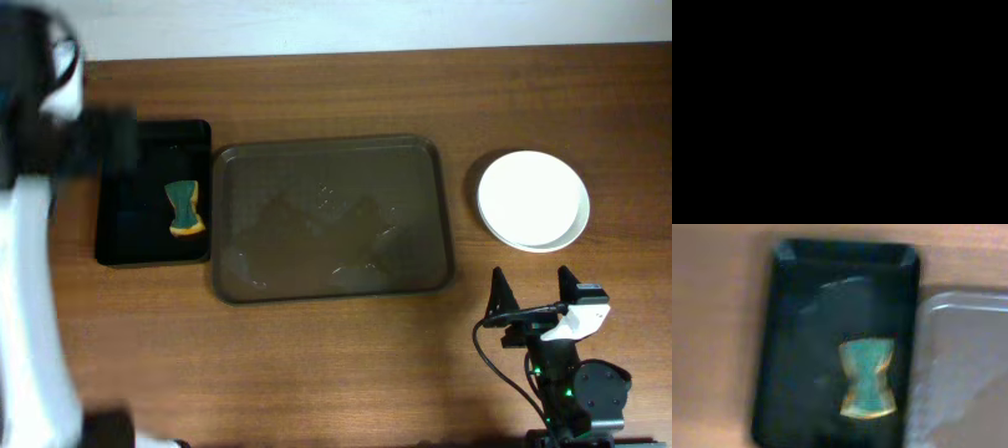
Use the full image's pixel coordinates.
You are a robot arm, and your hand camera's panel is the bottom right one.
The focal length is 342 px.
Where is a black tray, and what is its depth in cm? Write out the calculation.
Location: (808, 355)
Edge pixels: (762, 342), (910, 358)
Apparent size = sqrt((910 - 762)^2 + (358 - 342)^2) = 149 px
True size ≈ 19.1 cm
Depth = focal length * true size / apparent size = 342 * 19.1 / 149 = 43.8 cm
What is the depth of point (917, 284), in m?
0.424
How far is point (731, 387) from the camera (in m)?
0.459
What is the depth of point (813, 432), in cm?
43.6
